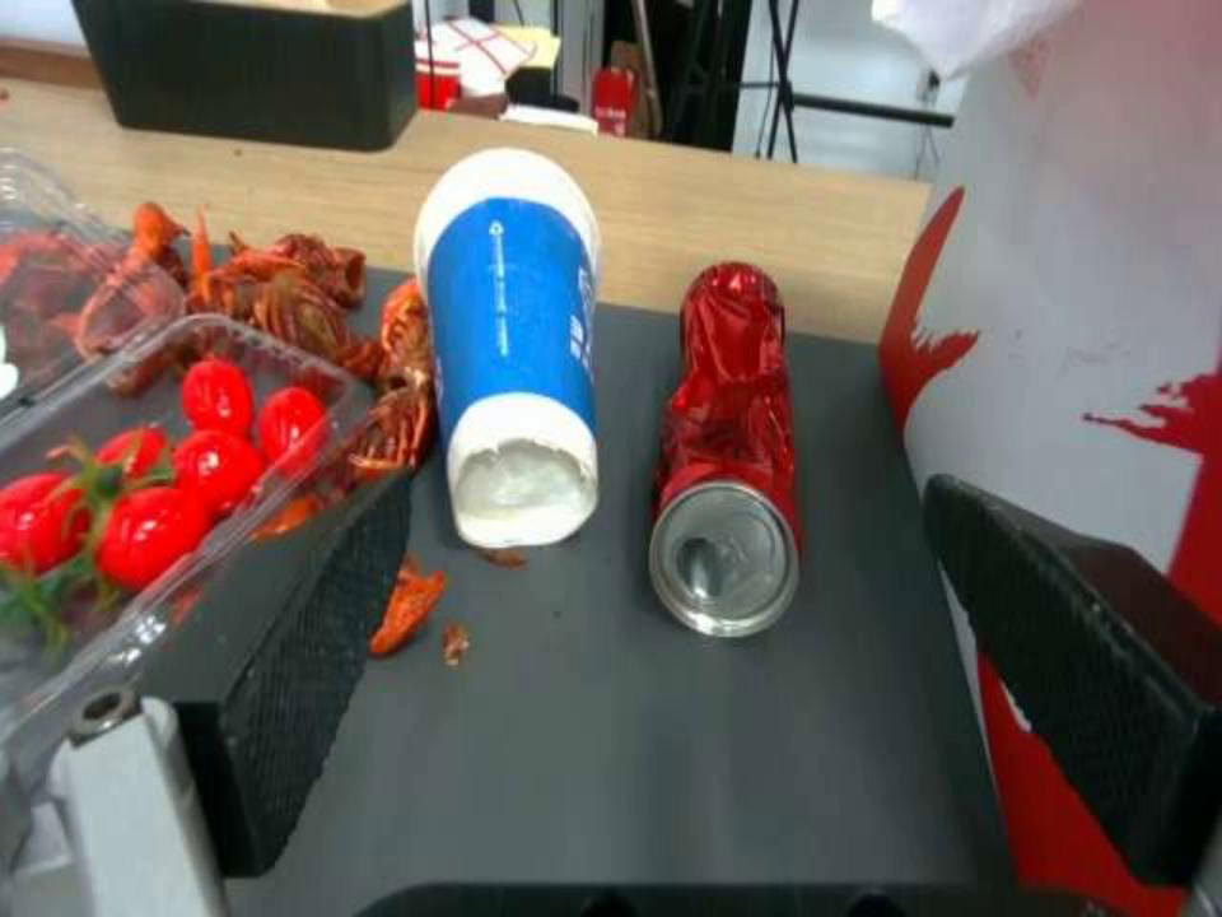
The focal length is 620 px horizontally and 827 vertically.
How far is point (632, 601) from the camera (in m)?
0.246
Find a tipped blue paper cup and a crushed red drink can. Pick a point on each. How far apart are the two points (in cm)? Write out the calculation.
Tipped blue paper cup: pixel (517, 345), depth: about 23.8 cm
Crushed red drink can: pixel (728, 447), depth: about 23.2 cm
Offset in the image plane: about 8.5 cm
Depth offset = 23.8 - 23.2 = 0.6 cm
Distance = sqrt(offset in the image plane^2 + depth offset^2) = sqrt(8.5^2 + 0.6^2) = 8.5 cm
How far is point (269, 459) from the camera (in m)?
0.253
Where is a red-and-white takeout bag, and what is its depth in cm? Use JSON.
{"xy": [1082, 255], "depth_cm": 16.0}
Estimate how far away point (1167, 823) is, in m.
0.071
